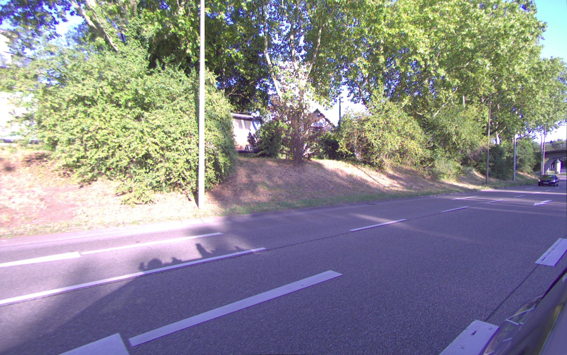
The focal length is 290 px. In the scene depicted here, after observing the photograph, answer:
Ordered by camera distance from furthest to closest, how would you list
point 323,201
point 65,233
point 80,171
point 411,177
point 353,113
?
point 411,177 > point 353,113 > point 323,201 > point 80,171 > point 65,233

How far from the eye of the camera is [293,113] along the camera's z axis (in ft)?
63.0

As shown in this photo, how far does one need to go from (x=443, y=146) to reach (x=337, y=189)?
747 inches

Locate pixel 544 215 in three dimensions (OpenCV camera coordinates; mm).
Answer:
(9230, 1385, 10205)

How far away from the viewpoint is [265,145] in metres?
23.6

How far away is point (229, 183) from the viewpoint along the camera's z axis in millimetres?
14522

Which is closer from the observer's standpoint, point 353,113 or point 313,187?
point 313,187

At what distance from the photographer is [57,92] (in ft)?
32.0

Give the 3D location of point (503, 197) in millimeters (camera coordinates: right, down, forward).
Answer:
(13505, 1351, 17731)

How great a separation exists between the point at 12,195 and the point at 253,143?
53.8 ft

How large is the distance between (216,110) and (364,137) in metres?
14.4

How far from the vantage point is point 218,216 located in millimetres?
9469

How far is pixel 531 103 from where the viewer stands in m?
39.8

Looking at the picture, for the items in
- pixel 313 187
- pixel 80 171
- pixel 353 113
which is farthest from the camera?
pixel 353 113

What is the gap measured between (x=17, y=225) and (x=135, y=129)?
383cm

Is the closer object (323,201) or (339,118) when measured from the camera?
(323,201)

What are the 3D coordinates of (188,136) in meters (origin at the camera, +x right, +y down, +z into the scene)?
(-3.34, -1.34, 10.77)

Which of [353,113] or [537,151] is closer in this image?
[353,113]

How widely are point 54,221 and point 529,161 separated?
234 ft

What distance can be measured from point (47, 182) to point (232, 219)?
6.78 m

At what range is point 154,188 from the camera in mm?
11660

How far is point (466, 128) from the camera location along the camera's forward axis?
28.0m

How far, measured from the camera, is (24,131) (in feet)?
32.4
